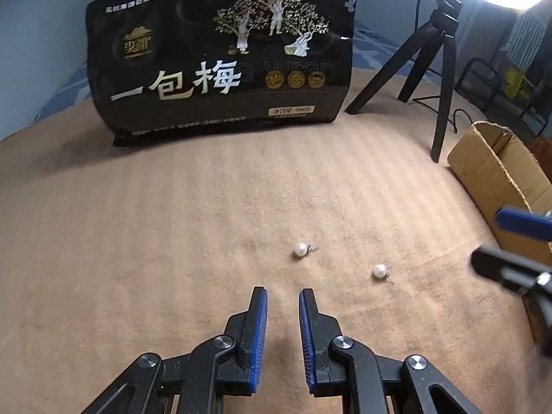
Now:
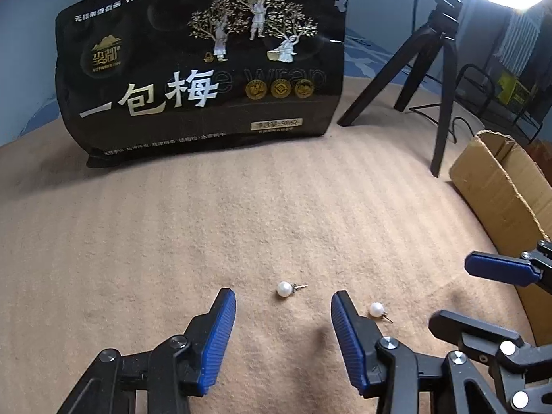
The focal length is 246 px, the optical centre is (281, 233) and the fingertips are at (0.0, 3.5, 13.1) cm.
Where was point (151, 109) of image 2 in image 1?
[180, 94]
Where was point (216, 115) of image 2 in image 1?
[238, 101]
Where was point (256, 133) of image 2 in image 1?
[273, 119]
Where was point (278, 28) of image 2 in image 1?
[294, 26]
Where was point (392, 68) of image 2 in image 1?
[397, 61]
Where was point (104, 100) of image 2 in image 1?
[135, 85]
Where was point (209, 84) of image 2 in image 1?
[233, 73]
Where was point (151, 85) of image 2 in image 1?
[180, 73]
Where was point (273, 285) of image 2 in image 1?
[290, 246]
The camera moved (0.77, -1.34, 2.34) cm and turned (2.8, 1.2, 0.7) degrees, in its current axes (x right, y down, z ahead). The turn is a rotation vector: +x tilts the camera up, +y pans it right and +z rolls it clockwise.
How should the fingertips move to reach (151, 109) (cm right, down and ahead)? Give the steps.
Same point in image 1: (180, 94)
Lens distortion: too large to triangulate
Depth by eye ≈ 14.5 cm
Right of the camera ≈ -9.5 cm
Down from the camera ≈ -9.1 cm
Offset = (right, down, depth) − fingertips = (-9.5, -9.1, 14.5) − (0.0, 3.5, 13.1) = (-9.5, -12.6, 1.4) cm
Between the fingers? no
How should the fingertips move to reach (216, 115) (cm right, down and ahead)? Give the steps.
Same point in image 1: (238, 101)
Lens distortion: too large to triangulate
Depth by eye ≈ 16.9 cm
Right of the camera ≈ -5.0 cm
Down from the camera ≈ -9.1 cm
Offset = (right, down, depth) − fingertips = (-5.0, -9.1, 16.9) − (0.0, 3.5, 13.1) = (-5.0, -12.6, 3.8) cm
Between the fingers? no
